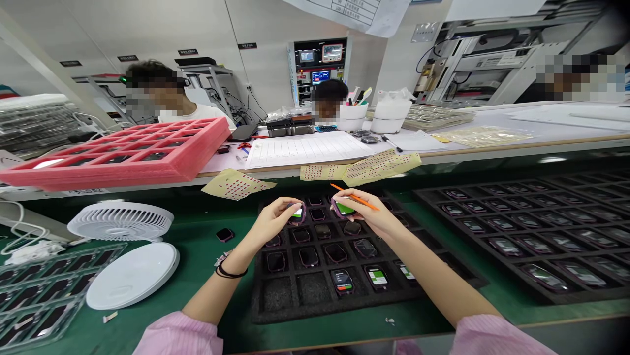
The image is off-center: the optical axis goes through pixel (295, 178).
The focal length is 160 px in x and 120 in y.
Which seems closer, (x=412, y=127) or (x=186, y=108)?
(x=412, y=127)

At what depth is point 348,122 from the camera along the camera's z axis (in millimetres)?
513

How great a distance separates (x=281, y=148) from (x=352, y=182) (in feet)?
0.764

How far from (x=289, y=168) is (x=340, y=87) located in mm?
807

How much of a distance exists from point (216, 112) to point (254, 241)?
1.099m

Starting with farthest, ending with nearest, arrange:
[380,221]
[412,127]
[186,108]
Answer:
[186,108] > [412,127] > [380,221]

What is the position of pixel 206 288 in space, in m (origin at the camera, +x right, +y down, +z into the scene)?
(-0.140, 0.229, 0.246)

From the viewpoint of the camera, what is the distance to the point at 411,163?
0.378 meters

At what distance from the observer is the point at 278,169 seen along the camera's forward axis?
0.362 metres

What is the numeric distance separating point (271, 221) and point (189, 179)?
0.707 ft

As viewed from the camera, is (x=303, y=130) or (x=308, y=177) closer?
(x=308, y=177)

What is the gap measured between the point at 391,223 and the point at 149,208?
1.618 ft

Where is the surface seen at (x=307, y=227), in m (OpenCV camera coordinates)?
(0.034, 0.178, 0.431)

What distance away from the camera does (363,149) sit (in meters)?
0.386

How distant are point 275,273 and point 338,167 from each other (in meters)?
0.337

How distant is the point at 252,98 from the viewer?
280.1cm

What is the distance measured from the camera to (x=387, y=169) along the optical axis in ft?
1.305

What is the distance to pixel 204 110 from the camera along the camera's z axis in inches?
38.50

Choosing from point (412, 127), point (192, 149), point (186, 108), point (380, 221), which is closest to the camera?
point (380, 221)

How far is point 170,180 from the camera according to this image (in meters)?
0.312

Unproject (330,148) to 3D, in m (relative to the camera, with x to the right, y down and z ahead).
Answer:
(0.094, -0.106, 0.411)

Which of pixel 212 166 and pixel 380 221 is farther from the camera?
pixel 212 166

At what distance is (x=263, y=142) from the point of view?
48.1cm
